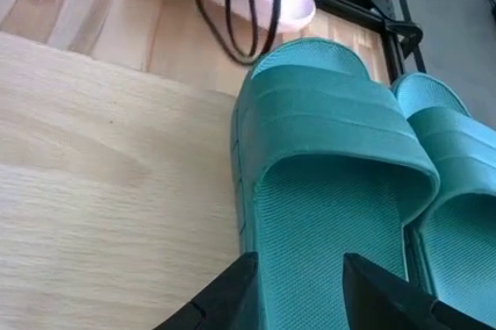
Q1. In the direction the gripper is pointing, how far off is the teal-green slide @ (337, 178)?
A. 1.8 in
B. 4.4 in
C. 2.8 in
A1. B. 4.4 in

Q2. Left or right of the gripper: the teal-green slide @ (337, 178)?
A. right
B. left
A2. A. right

